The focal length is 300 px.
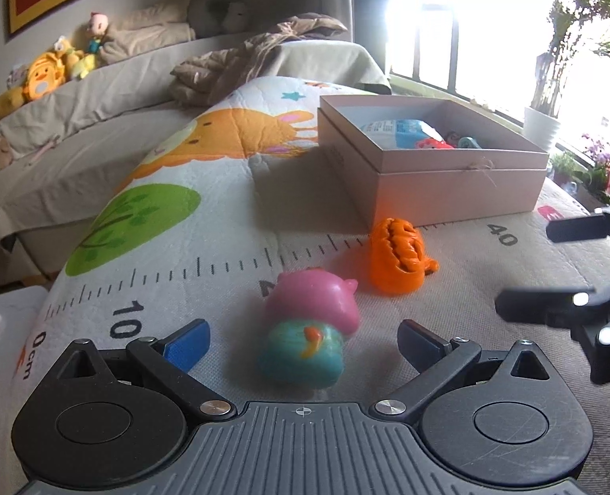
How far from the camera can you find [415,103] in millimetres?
346

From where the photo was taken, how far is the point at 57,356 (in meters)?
0.136

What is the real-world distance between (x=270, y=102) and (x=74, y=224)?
0.773 m

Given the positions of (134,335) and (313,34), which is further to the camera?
(313,34)

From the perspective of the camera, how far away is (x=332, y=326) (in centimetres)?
13.5

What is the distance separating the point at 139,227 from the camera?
0.779 ft

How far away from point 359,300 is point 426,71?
3607 mm

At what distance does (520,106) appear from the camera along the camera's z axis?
180.6 centimetres

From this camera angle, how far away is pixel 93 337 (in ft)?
0.484

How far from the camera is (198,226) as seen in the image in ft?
0.781

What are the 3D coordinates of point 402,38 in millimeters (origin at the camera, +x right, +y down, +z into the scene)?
(1239, -2638, 2910)

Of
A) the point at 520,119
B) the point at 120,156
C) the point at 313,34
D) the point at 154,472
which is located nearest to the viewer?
the point at 154,472

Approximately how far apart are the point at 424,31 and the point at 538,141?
6.877 ft

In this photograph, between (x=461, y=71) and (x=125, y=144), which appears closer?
(x=125, y=144)

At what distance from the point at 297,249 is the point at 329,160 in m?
0.149

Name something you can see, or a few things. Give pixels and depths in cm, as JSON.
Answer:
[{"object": "pink-and-teal toy", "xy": [309, 328], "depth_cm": 12.7}]

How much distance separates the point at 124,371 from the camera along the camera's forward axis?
8.0 centimetres

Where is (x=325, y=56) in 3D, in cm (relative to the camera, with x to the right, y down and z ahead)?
(5.7, -53.2, 70.1)
